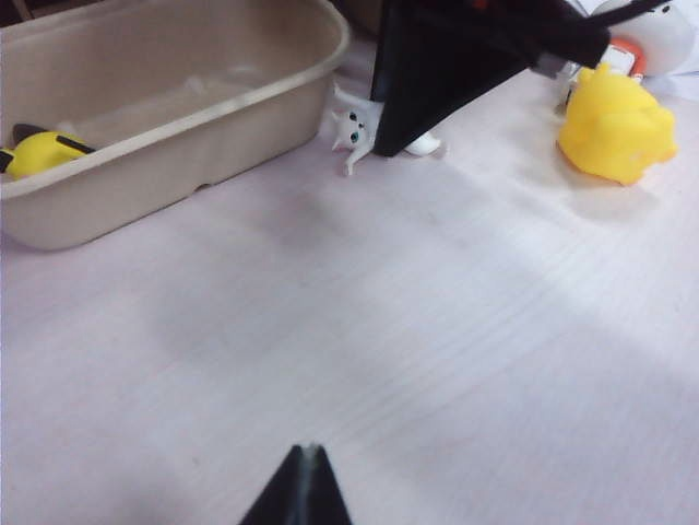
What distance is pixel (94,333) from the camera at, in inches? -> Close to 7 in.
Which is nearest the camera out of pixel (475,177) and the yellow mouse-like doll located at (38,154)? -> The yellow mouse-like doll located at (38,154), I think.
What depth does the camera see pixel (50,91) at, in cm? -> 22 cm from the camera.
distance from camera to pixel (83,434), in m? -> 0.16 m or so.
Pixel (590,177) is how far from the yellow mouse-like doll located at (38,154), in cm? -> They're about 24 cm apart.
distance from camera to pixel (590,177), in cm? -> Roughly 23 cm.
